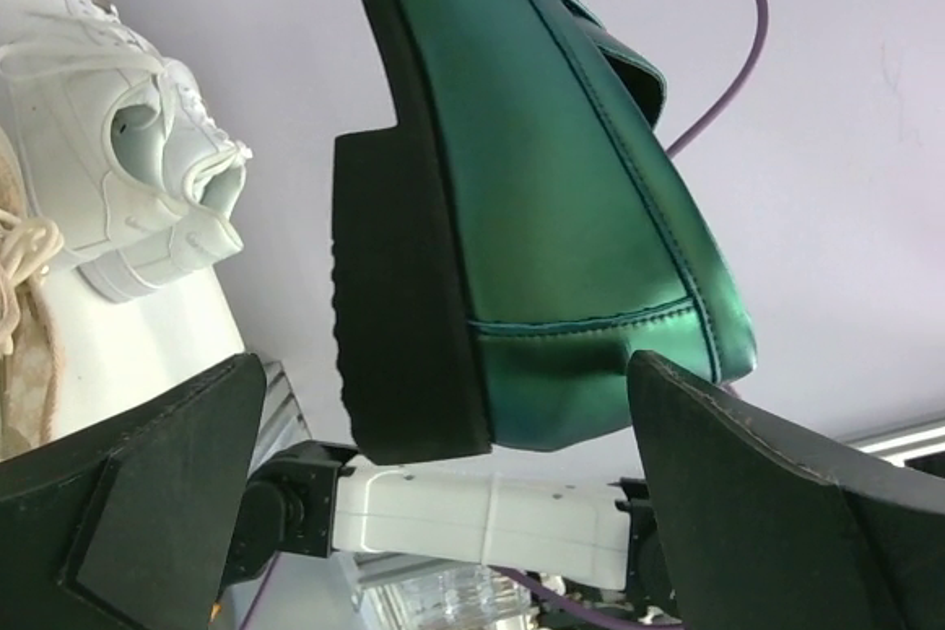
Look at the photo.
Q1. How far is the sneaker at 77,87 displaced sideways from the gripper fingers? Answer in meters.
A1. 0.236 meters to the left, more or less.

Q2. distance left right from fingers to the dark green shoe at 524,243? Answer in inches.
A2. It comes to 0.8 inches to the right.

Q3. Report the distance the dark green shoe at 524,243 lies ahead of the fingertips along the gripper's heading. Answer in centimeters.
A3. 2.6 centimeters ahead.

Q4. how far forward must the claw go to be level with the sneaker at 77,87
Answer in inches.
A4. It's 10.8 inches.

